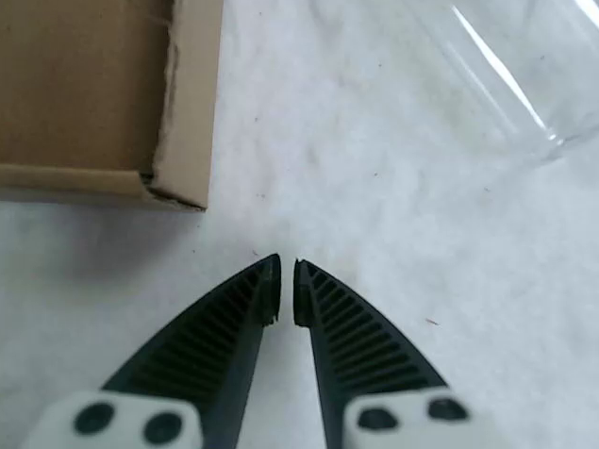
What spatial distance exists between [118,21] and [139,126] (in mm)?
42

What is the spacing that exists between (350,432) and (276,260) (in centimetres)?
7.2

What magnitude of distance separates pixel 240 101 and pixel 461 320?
0.114m

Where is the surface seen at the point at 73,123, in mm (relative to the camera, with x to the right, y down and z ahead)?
(-83, -37, 159)

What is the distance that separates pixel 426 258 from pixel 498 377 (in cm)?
4.8

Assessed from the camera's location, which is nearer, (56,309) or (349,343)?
(349,343)

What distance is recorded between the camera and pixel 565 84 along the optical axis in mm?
155

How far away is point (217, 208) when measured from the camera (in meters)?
0.158

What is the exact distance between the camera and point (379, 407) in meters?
0.076

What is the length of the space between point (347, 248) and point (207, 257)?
5.1cm

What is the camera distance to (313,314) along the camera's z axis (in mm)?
113

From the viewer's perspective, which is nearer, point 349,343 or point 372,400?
point 372,400

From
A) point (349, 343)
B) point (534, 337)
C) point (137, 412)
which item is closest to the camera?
point (137, 412)

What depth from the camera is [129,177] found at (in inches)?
3.76

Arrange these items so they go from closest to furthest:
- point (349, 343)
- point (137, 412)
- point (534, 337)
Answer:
1. point (137, 412)
2. point (349, 343)
3. point (534, 337)

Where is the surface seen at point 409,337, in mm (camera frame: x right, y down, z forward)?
(40, 41, 152)

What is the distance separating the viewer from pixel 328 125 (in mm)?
158

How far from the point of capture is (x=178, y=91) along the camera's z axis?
0.103 m

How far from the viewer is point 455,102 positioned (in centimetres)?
15.6

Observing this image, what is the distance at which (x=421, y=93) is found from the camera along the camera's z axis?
0.157 meters

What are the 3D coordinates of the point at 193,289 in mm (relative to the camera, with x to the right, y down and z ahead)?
(-38, 24, 156)

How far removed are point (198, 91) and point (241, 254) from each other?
0.193ft

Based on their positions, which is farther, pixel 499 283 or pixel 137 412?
pixel 499 283
